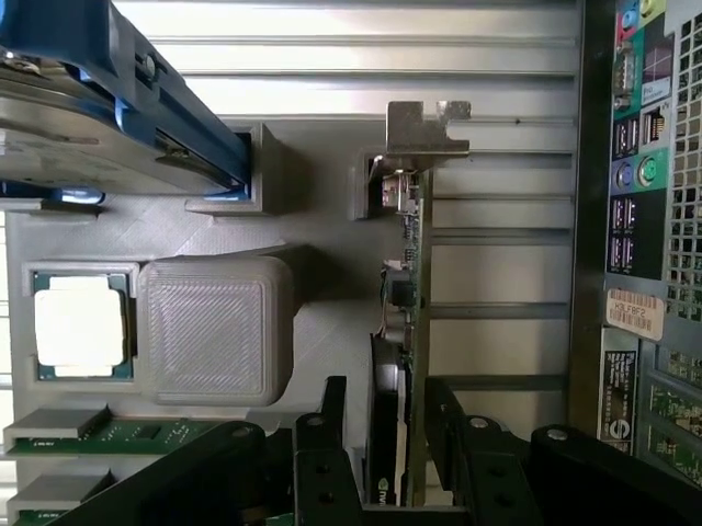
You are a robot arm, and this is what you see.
Quick one: how much further out is the surface at (631, 408) than the surface at (246, 316)? Answer: ~13.5 cm.
What is the distance between the camera and the square silver chip at (79, 327)? Answer: ~20.7 cm.
Which is the more faraway one, the gpu at (415, 286) or the grey holder at (215, 329)? Answer: The gpu.
Find the real distance, not the image one, between the grey holder at (215, 329) and the gpu at (415, 286). Answer: ~8.0 cm.
Checking: how far is the surface at (204, 113) from my camera right now? Answer: ~13.0 cm.
Which is the more faraway one, the surface at (551, 63) or the surface at (359, 170)? Answer: The surface at (551, 63).
